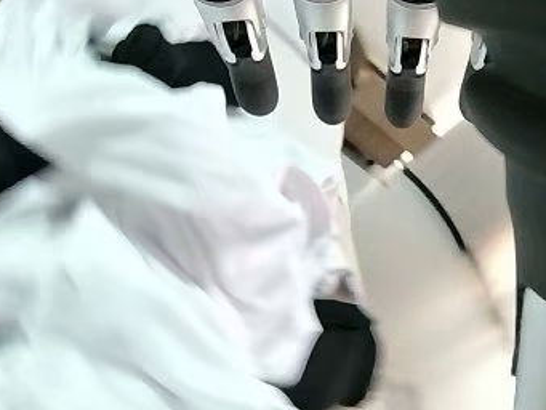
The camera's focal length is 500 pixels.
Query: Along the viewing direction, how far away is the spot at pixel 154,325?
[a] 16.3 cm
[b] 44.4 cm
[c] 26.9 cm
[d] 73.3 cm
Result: c
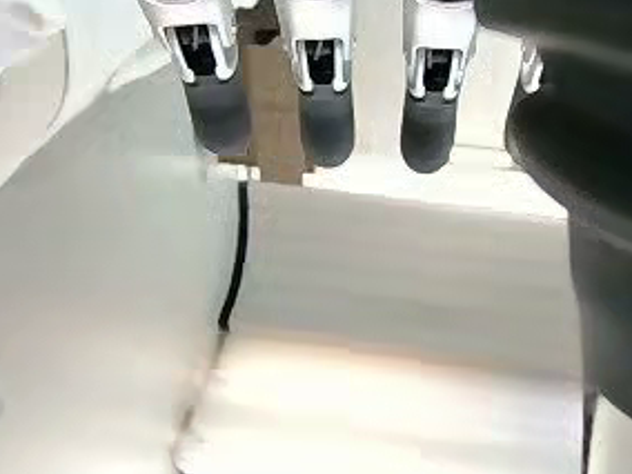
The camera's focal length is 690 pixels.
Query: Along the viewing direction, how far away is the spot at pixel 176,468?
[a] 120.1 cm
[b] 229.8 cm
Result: b
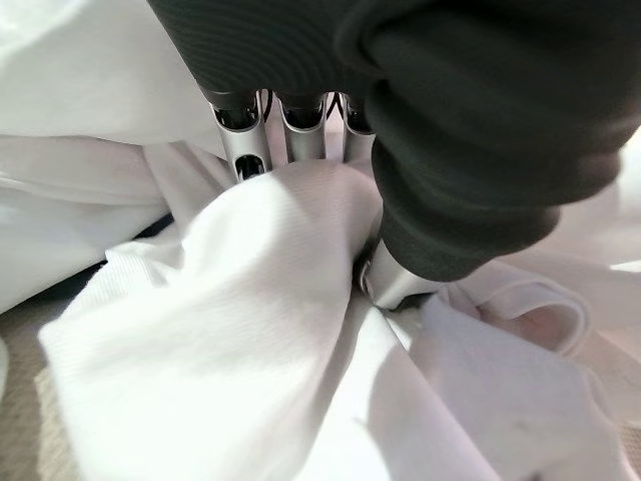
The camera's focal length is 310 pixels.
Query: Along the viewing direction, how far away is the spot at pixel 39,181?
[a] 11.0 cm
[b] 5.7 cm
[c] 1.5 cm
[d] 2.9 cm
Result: a
